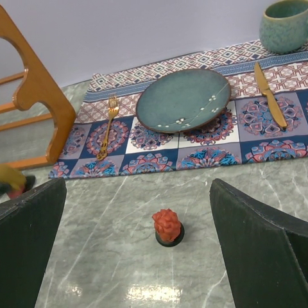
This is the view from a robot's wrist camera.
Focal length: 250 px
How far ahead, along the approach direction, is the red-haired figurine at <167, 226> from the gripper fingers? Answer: ~0.066 metres
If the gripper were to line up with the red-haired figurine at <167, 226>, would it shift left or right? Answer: right
